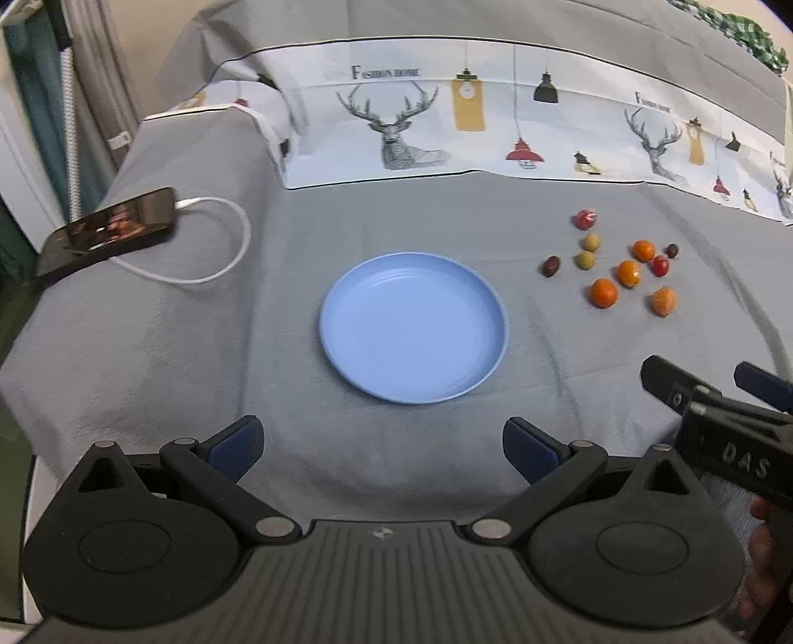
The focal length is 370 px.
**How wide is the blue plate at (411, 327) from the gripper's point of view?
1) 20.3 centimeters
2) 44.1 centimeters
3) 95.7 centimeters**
1)

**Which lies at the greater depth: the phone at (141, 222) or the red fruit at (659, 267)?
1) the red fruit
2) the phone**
1)

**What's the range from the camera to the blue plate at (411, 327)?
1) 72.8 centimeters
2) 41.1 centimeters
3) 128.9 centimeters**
2)

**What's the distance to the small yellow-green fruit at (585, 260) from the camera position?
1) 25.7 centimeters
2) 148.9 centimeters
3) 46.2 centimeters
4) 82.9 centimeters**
3)

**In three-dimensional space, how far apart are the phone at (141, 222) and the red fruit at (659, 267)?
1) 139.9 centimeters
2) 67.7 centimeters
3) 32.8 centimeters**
2)

